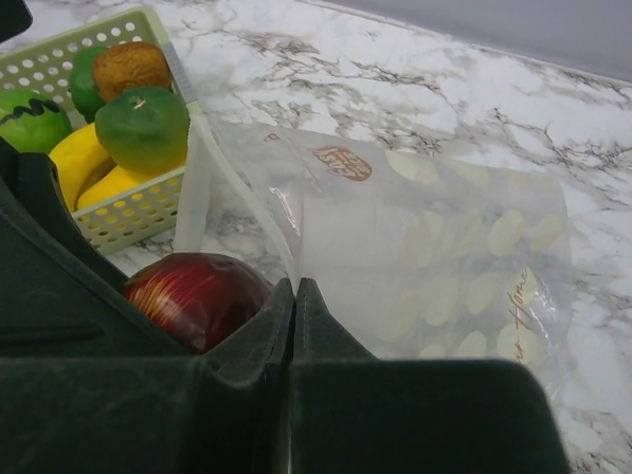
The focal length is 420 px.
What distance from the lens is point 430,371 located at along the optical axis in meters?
0.033

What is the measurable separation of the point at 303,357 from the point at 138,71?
351 mm

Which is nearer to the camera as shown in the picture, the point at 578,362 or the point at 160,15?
the point at 578,362

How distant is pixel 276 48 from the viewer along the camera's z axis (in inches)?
19.03

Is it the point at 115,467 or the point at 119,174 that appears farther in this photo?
the point at 119,174

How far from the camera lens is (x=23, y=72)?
0.404 metres

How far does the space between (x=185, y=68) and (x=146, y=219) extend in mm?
214

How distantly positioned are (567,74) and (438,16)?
0.156 meters

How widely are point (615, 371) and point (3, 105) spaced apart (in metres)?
0.559

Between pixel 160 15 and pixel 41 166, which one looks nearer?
pixel 41 166

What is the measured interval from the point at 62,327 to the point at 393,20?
0.501m

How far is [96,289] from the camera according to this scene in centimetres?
11.6

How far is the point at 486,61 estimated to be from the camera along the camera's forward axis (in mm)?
456

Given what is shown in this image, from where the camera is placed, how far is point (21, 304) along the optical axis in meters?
0.110

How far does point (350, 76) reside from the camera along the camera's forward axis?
458 millimetres

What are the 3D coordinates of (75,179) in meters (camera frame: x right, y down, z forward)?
(-0.208, -0.050, 0.356)

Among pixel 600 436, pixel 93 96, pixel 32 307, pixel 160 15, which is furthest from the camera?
pixel 160 15

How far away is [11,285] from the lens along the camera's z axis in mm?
110

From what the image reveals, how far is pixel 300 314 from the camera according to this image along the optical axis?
10.8cm

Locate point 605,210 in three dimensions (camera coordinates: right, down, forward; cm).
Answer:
(26.5, -2.5, 37.7)

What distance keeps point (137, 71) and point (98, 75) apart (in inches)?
1.25

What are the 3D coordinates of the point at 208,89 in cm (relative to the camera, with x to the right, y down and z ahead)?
(-12.1, -16.6, 46.3)

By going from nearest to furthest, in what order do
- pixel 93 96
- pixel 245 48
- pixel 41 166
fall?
1. pixel 41 166
2. pixel 93 96
3. pixel 245 48
